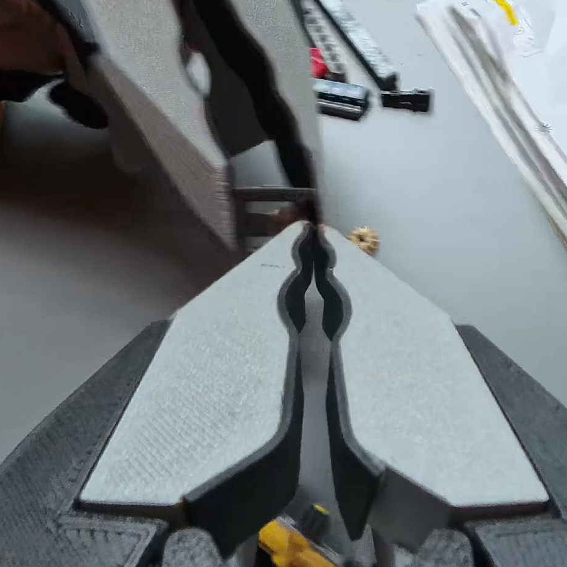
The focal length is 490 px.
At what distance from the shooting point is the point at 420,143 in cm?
21.0

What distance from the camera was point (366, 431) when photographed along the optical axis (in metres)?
0.074

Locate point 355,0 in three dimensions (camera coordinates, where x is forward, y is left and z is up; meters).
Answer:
(0.264, -0.041, 0.154)

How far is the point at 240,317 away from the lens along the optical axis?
0.098m

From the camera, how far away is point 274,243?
0.399 feet

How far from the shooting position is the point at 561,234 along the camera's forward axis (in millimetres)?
174

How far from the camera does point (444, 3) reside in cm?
24.2

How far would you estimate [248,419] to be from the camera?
7.7 cm

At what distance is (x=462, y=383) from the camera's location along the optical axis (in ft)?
0.266

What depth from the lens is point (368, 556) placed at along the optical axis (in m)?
0.147
